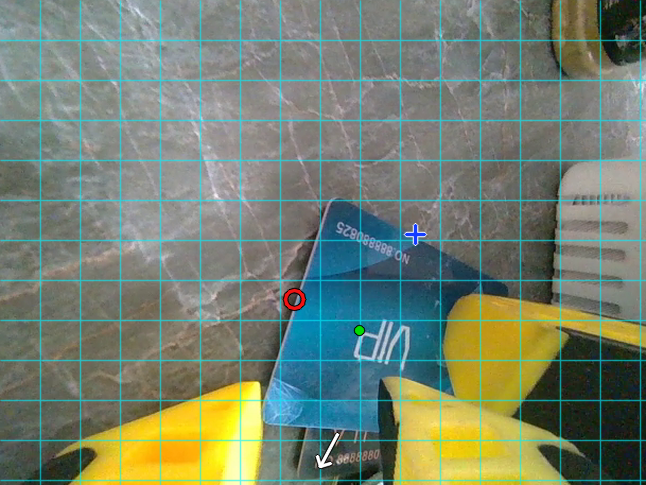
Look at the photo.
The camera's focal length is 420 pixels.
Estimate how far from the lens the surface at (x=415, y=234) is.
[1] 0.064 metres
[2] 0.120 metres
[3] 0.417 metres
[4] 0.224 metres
2
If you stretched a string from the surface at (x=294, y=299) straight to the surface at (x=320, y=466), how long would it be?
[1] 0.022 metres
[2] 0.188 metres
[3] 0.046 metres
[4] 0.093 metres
3
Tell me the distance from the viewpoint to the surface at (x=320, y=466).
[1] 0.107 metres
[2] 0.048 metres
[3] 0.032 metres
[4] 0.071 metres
1
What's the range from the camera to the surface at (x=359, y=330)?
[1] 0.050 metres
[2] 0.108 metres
2
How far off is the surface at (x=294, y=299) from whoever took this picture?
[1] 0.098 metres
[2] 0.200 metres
1
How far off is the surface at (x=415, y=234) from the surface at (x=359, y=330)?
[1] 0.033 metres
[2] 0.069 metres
1
